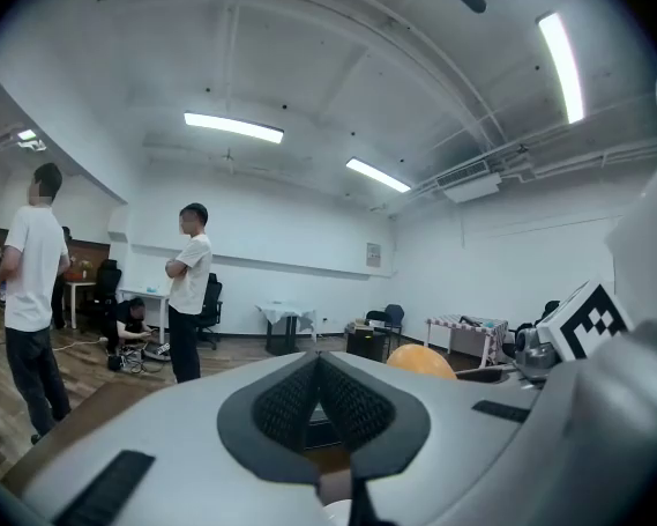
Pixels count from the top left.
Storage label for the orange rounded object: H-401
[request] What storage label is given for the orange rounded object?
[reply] The storage label for the orange rounded object is H-401.
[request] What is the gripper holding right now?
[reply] Nothing that can be seen.
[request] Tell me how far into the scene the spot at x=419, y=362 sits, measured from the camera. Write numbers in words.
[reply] eighteen centimetres
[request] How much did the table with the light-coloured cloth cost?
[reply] The photo can't show what the table cost, so I can't tell.
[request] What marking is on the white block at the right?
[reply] It has a black and white checkered, square marker on it.
